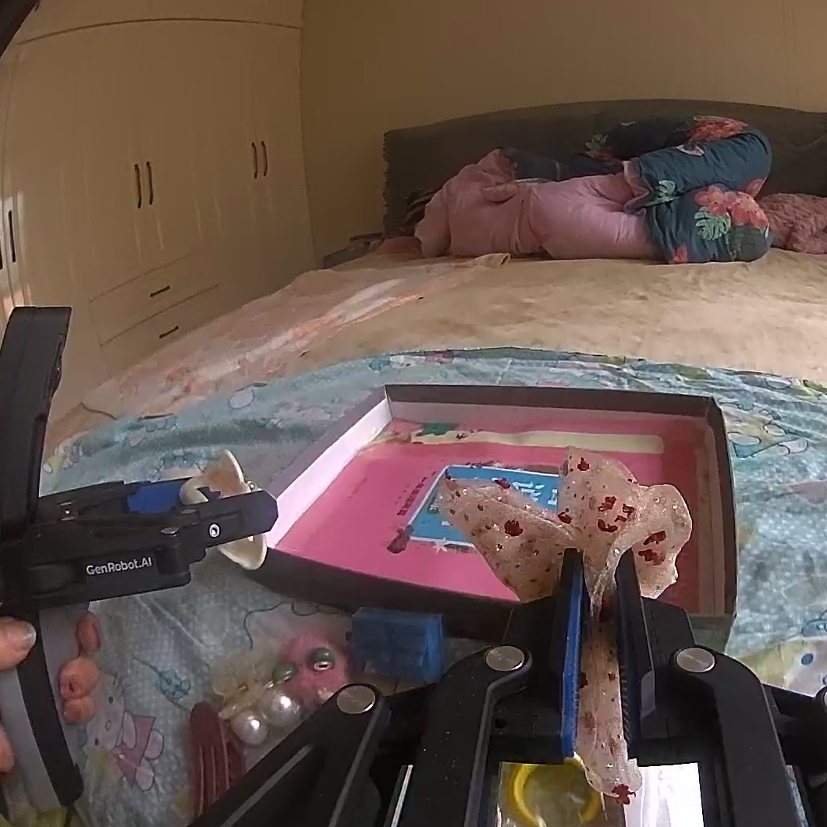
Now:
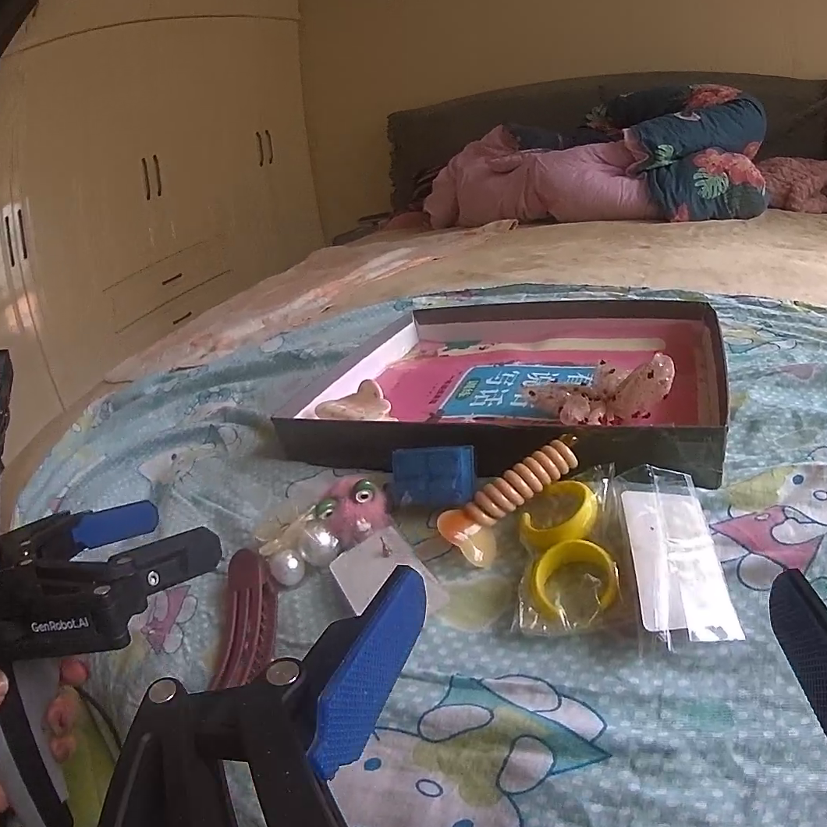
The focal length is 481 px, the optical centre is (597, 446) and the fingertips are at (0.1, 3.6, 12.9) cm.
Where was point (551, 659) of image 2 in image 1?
out of view
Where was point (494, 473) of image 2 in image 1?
[465, 634]
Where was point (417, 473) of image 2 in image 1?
[380, 643]
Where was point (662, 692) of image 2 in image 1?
out of view
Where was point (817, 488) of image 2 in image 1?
out of view
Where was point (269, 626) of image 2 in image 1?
[238, 783]
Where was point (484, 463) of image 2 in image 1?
[454, 625]
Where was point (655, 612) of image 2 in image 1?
out of view
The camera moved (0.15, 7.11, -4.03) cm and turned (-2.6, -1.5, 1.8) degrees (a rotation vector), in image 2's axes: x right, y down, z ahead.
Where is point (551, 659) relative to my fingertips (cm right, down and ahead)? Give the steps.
Same point in image 1: out of view, so can't triangulate
Estimated depth ≈ 17.6 cm
Right of the camera ≈ -1.8 cm
Down from the camera ≈ 8.4 cm
Offset = (right, down, depth) - fingertips = (-1.8, 8.4, 17.6) - (0.1, 3.6, 12.9) = (-1.9, 4.8, 4.7) cm
Between the fingers? no
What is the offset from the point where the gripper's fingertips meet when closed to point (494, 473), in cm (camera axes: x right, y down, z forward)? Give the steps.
Same point in image 1: (465, 634)
Lens distortion: too large to triangulate
Estimated depth ≈ 26.4 cm
Right of the camera = (x - centre x) × depth / focal length = (494 - 597) × 26.4 / 481 = -5.7 cm
Down from the camera = (y - centre y) × depth / focal length = (473 - 446) × 26.4 / 481 = 1.5 cm
Offset = (right, down, depth) - fingertips = (-5.7, 1.5, 26.4) - (0.1, 3.6, 12.9) = (-5.8, -2.1, 13.5) cm
Between the fingers? no
